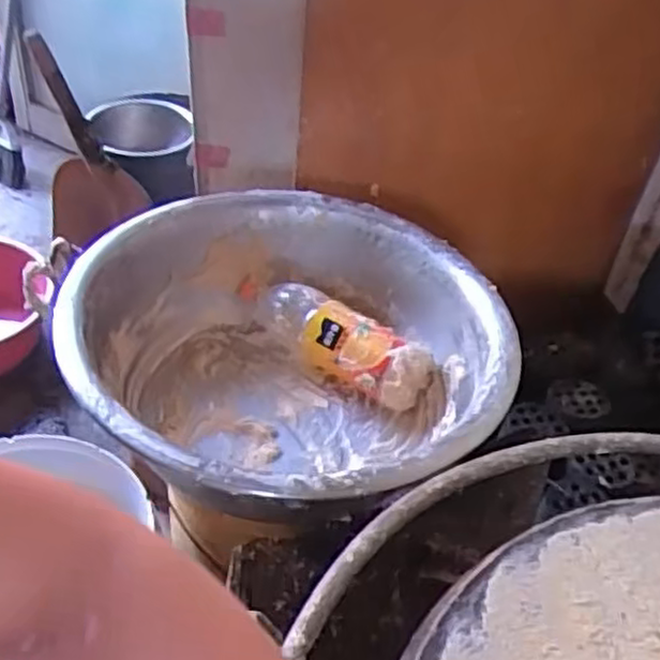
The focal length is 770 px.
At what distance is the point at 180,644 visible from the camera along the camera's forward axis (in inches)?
12.90

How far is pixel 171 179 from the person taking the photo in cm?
134.3

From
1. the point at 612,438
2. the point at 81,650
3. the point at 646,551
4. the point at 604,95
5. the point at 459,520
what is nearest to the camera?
the point at 81,650

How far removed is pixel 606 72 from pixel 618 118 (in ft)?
0.30

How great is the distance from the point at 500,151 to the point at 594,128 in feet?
0.52

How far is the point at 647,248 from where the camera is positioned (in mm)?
1362

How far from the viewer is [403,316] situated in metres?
1.02

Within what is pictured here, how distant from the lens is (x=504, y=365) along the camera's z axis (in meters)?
0.82

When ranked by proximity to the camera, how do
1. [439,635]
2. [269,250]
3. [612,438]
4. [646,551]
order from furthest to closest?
[269,250] > [612,438] > [646,551] > [439,635]

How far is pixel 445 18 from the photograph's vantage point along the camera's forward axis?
110.4 centimetres

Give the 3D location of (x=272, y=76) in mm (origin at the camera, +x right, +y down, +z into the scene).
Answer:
(-84, -372, 1123)

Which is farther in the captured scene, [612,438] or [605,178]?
[605,178]

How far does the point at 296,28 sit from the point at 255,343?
17.01 inches

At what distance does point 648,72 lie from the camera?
1.23 m

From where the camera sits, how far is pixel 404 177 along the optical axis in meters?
1.30

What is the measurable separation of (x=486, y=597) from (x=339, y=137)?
0.85 meters

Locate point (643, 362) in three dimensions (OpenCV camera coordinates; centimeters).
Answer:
(48.5, 5.0, 120.9)

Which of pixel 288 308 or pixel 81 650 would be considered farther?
pixel 288 308

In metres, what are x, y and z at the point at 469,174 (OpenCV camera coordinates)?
(0.236, -0.263, 1.302)

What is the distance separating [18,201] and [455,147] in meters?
1.05

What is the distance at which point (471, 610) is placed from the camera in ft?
1.91

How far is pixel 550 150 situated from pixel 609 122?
0.333 ft

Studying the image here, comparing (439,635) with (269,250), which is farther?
(269,250)
